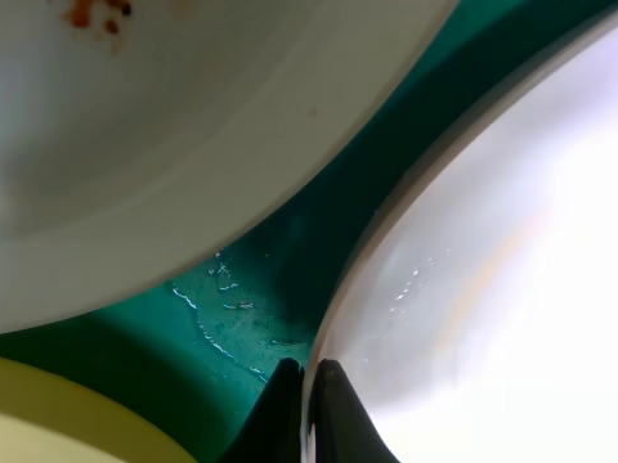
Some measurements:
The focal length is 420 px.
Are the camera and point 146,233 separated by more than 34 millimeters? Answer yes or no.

yes

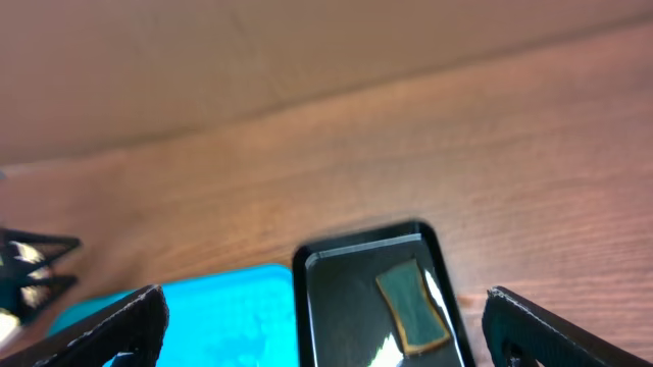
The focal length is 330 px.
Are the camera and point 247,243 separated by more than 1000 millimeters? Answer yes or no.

no

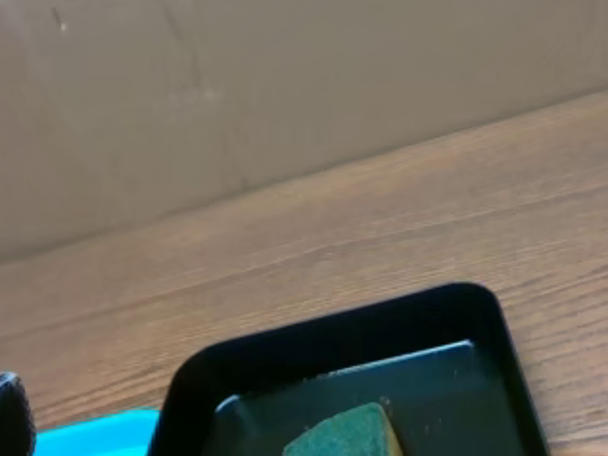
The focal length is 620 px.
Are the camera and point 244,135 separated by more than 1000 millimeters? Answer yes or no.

no

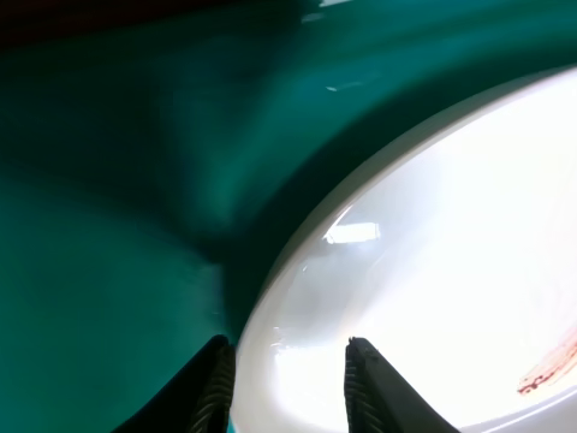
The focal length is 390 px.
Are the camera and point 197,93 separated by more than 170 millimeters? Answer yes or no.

no

